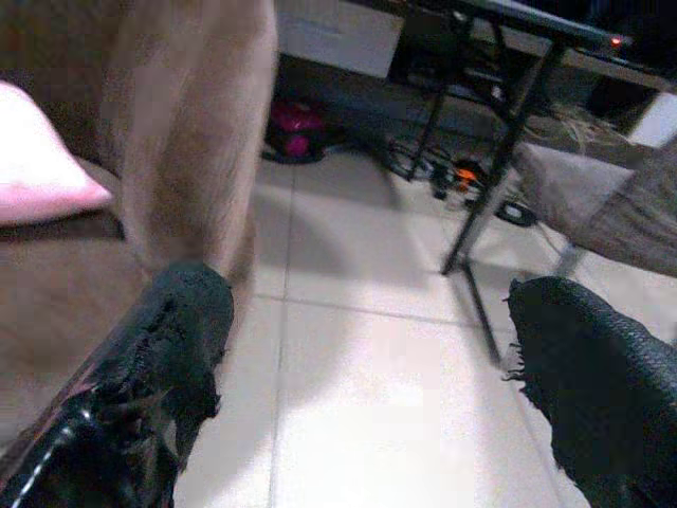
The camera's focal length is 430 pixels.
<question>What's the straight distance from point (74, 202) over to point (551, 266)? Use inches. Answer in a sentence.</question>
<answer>I'd say 58.9 in.</answer>
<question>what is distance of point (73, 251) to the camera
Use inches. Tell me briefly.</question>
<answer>Depth: 20.2 in.</answer>
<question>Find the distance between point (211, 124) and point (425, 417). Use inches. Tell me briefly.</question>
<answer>Around 29.2 in, point to point.</answer>
